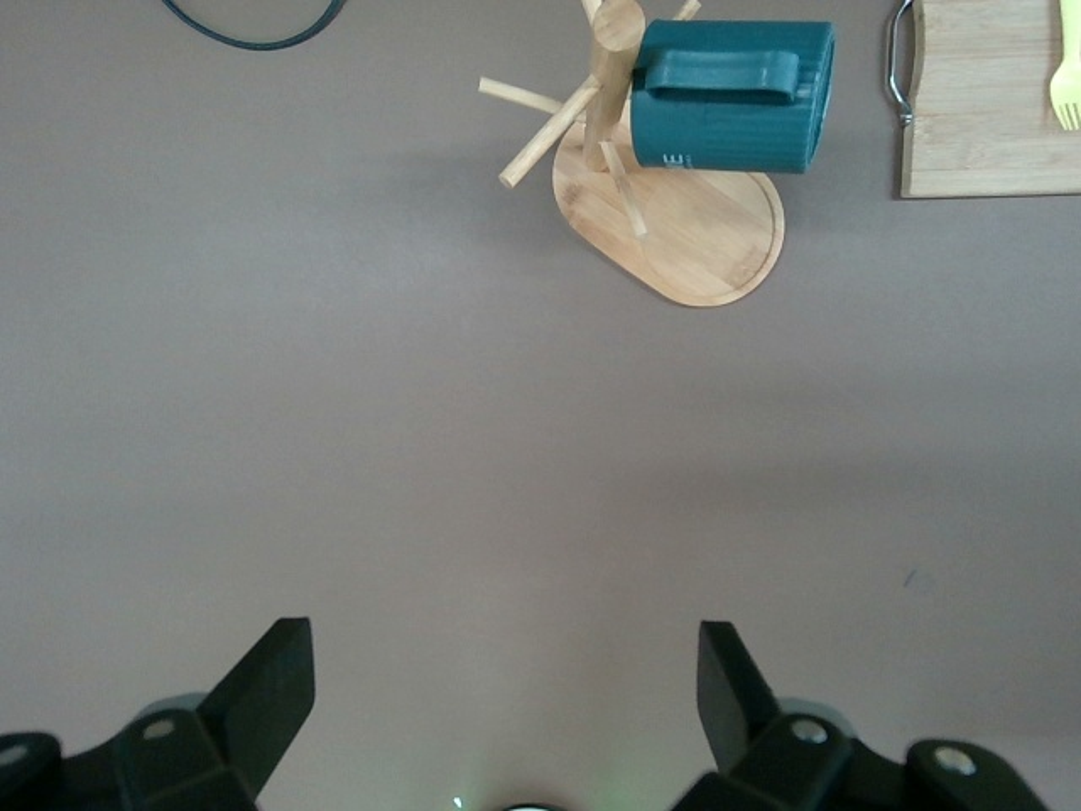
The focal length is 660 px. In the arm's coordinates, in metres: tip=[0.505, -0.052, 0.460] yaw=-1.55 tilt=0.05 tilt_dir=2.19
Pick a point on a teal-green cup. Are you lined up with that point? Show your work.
Teal-green cup: pixel (730, 97)
Going straight down, the gripper lands at: (557, 419)
Gap right in the picture ≈ 0.100 m
Gap up in the picture ≈ 0.200 m
Picture right, in the arm's axes = (cos(yaw), sin(yaw)) = (cos(-1.55), sin(-1.55)) = (0.021, -1.000)
Picture up, in the arm's axes = (-sin(yaw), cos(yaw)) = (1.000, 0.021)
Move = gap right × picture right + gap up × picture up = 0.100 × (0.021, -1.000) + 0.200 × (1.000, 0.021) = (0.202, -0.096) m
Target = tip + move = (0.505, -0.052) + (0.202, -0.096) = (0.707, -0.148) m
Length of the move = √(0.202² + (-0.096)²) = 0.224 m
Lined up (within 0.02 m)? 0.224 ≥ 0.02, so no
